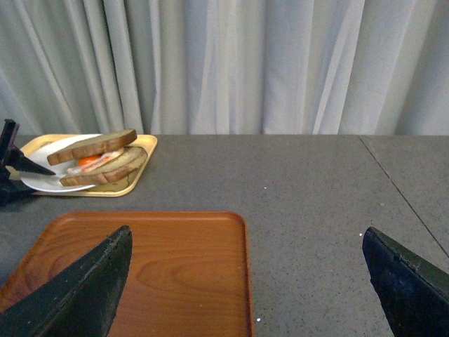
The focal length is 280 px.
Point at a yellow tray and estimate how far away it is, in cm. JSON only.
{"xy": [123, 186], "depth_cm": 52.2}
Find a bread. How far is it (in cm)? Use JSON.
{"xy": [130, 161], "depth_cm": 50.3}
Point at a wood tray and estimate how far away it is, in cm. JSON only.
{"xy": [187, 288], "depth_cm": 34.6}
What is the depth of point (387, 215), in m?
0.45
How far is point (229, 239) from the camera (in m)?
0.41
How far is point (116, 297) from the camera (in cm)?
8.8
